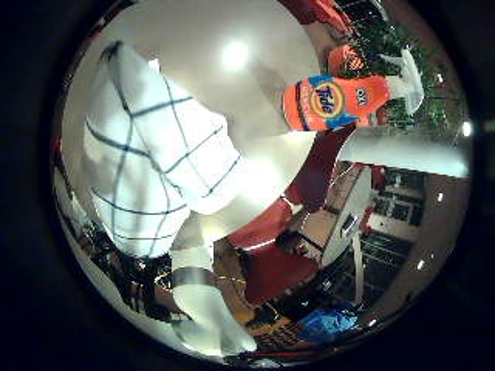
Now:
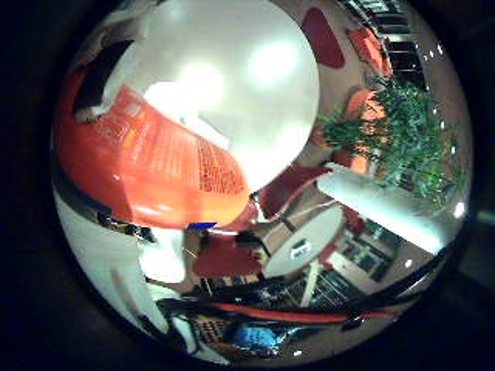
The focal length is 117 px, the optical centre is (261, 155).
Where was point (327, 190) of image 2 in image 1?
[343, 157]
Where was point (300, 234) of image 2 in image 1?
[345, 211]
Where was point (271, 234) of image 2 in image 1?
[305, 222]
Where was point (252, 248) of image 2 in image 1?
[294, 244]
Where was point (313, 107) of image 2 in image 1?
[313, 59]
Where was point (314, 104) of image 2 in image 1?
[313, 55]
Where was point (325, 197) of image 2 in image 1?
[342, 165]
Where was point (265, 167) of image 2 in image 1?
[294, 146]
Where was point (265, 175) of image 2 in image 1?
[297, 157]
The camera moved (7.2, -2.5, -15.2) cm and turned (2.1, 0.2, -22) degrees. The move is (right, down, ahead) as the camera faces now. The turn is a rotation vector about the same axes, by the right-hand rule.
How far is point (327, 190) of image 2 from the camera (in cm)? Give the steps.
Match in image 1: (343, 157)
Lens distortion: too large to triangulate
Estimated depth ≈ 166.4 cm
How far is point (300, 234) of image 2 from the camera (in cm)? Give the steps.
Match in image 1: (345, 211)
Lens distortion: too large to triangulate
Estimated depth ≈ 72.2 cm
